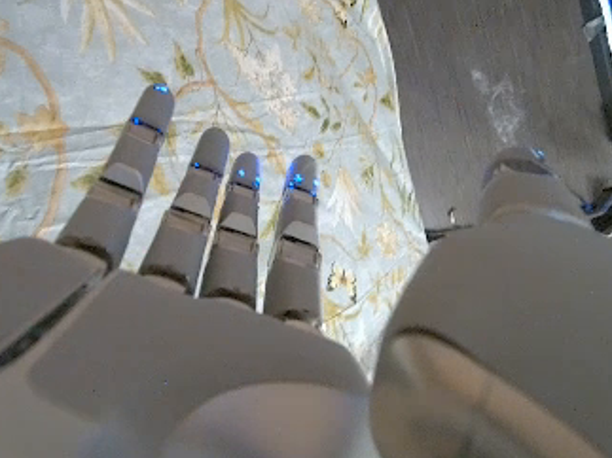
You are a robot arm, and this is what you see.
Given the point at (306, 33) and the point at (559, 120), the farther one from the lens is the point at (559, 120).
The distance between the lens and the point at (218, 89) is 520 mm.
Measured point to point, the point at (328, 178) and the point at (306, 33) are 238 mm apart.
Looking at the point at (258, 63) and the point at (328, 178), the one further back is the point at (328, 178).
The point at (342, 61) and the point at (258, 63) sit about 254 mm from each other.
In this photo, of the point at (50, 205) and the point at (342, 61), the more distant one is the point at (342, 61).
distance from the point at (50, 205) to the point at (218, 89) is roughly 255 mm
